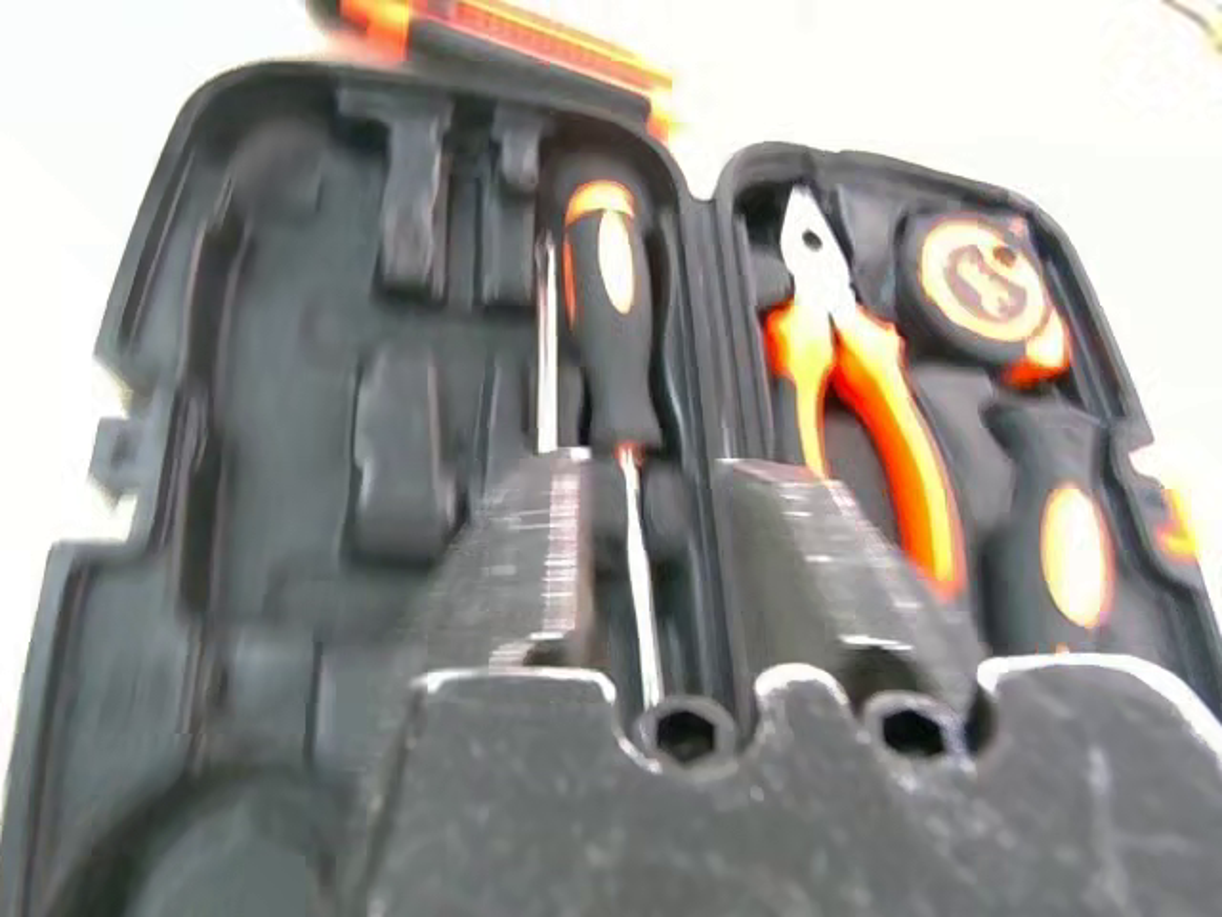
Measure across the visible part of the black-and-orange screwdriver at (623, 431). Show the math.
Real span: about 1.9 cm
Edge pixels: (590, 435), (660, 427)
Span in the image = sqrt((660 - 590)^2 + (435 - 427)^2) = 70 px
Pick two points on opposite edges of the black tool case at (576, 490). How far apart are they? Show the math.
Real span: about 26.2 cm
Edge pixels: (107, 490), (1161, 490)
Span in the image = 1161 - 107 = 1054 px
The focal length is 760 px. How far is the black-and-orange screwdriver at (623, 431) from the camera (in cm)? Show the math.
Distance = focal length * real span / span in the image = 760 * 1.9 / 70 = 20.6 cm
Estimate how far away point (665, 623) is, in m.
0.174
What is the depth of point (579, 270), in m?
0.204
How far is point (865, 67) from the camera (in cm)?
32.1
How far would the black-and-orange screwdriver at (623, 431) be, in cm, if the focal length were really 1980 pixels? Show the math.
Distance = focal length * real span / span in the image = 1980 * 1.9 / 70 = 53.7 cm
